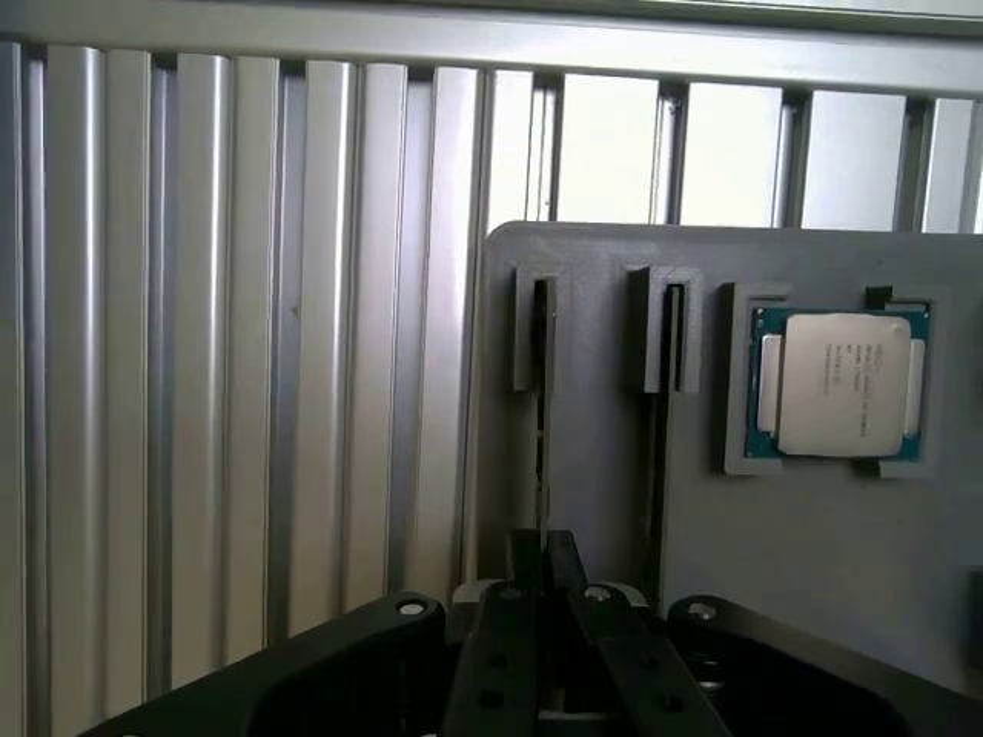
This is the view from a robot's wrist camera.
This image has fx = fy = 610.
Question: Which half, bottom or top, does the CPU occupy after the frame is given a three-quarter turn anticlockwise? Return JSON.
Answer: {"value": "bottom"}

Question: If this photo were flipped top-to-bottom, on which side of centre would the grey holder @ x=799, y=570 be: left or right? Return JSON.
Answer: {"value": "right"}

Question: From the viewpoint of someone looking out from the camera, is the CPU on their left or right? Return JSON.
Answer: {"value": "right"}

